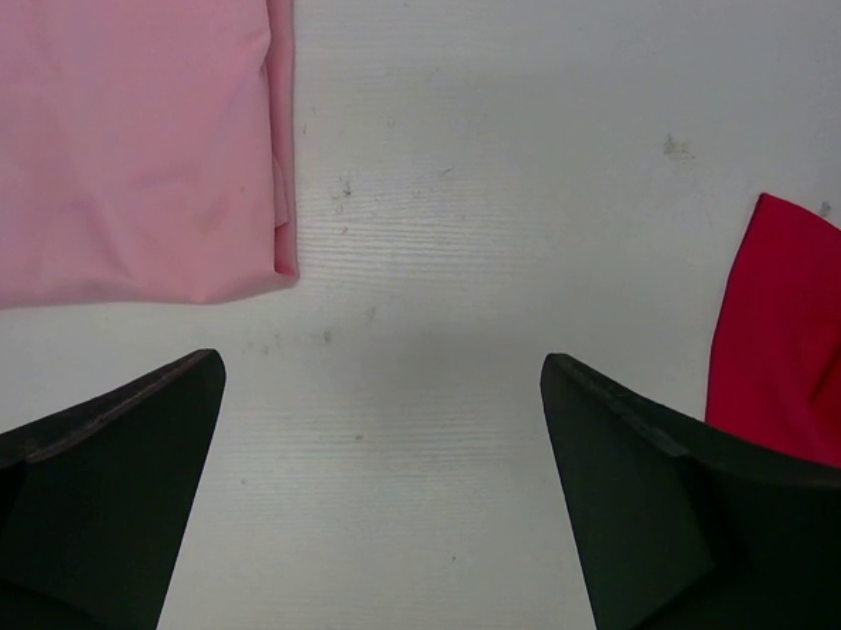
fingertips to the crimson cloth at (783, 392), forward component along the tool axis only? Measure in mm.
Close to 76mm.

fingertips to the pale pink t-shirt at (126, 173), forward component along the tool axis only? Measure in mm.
Close to 164mm.

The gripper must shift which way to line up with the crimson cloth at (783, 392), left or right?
From what I can see, right.

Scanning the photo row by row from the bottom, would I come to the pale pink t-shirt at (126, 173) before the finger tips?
No.

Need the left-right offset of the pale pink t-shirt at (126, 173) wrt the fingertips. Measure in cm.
I'd say 14.8cm left.

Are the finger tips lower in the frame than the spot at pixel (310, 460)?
No.

